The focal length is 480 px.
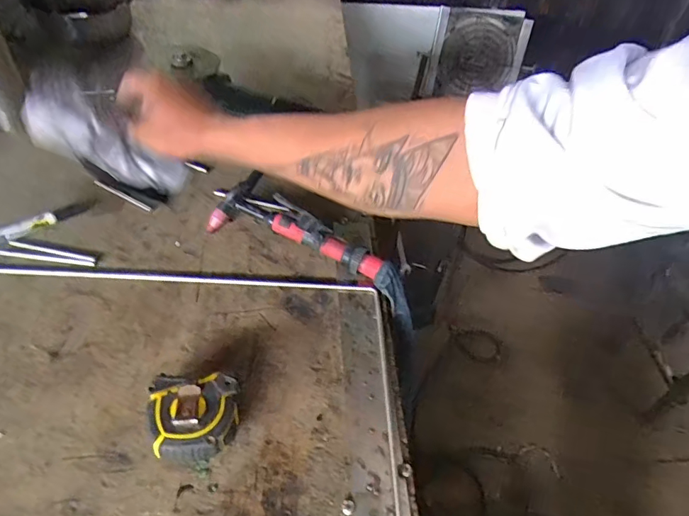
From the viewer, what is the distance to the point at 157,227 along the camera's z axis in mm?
559

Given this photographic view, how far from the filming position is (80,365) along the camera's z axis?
0.43 metres

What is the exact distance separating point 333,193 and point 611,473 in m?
1.21

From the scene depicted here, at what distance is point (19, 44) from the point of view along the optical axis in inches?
32.33

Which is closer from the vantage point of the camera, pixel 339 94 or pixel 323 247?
pixel 323 247

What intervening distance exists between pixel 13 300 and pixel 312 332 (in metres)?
0.30

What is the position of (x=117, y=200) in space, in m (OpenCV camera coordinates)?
(-0.272, -0.069, 0.571)

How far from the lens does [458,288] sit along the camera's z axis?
1425mm

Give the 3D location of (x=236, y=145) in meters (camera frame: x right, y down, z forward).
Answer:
(-0.091, -0.095, 0.401)

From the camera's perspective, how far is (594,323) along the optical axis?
4.776ft

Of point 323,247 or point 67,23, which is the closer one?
point 323,247

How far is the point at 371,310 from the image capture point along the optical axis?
508 mm

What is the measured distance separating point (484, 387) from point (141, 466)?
1.09 metres

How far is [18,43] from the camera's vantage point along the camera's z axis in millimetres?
819

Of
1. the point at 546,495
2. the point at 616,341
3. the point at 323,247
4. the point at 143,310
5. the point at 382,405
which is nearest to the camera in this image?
the point at 382,405

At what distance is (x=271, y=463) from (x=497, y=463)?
95.0 centimetres

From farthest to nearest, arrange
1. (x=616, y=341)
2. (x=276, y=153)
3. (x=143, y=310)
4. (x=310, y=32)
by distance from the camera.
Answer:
(x=616, y=341) → (x=310, y=32) → (x=143, y=310) → (x=276, y=153)

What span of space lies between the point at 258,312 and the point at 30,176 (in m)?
0.38

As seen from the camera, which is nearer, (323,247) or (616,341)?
(323,247)

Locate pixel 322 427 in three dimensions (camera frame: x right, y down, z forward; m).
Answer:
(-0.020, 0.148, 0.417)

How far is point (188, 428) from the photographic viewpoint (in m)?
0.37

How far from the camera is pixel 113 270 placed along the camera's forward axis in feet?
1.68

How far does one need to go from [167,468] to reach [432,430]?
36.31 inches
